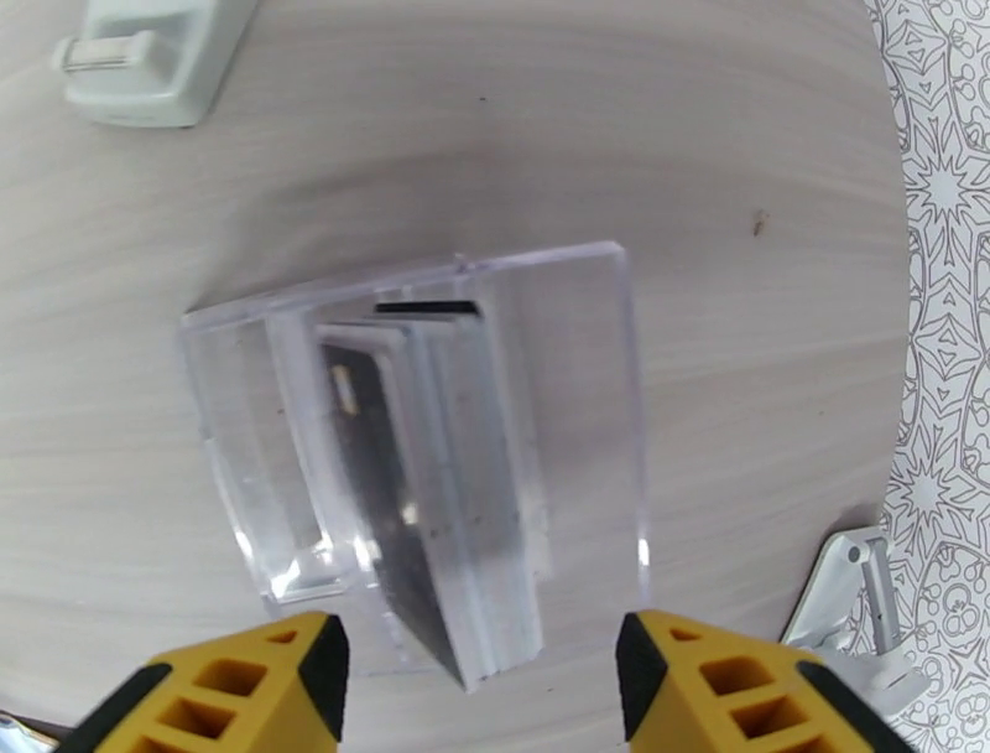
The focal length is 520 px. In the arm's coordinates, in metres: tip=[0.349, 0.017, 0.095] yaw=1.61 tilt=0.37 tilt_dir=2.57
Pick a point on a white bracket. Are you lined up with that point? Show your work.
White bracket: pixel (146, 63)
Where the gripper would land: (489, 604)
Offset right in the image ~ -0.082 m
Offset up in the image ~ 0.129 m
Image right, in the arm's axes = (cos(yaw), sin(yaw)) = (cos(1.61), sin(1.61)) = (-0.039, 0.999)
Image up, in the arm's axes = (-sin(yaw), cos(yaw)) = (-0.999, -0.039)
Move = offset right * image right + offset up * image up = -0.082 * (-0.039, 0.999) + 0.129 * (-0.999, -0.039) = (-0.126, -0.087) m
Target = tip + move = (0.349, 0.017) + (-0.126, -0.087) = (0.223, -0.070) m
Distance to move = sqrt((-0.126)**2 + (-0.087)**2) = 0.153 m
Lined up (within 0.02 m)? 0.153 >= 0.02, so no
